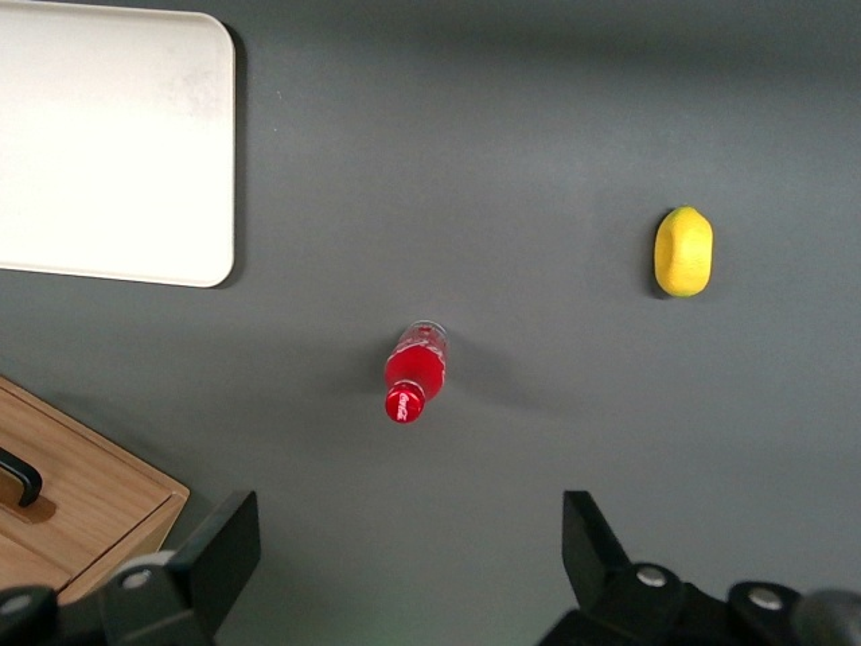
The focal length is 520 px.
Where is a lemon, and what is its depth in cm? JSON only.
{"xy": [682, 250], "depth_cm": 48.6}
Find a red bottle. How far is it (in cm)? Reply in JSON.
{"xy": [413, 372], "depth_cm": 41.7}
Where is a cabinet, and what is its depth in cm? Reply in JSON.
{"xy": [82, 498], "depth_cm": 52.3}
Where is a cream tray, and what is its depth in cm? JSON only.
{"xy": [108, 147], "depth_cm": 54.1}
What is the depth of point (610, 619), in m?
0.08
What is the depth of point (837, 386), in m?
0.55
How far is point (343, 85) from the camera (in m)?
0.51
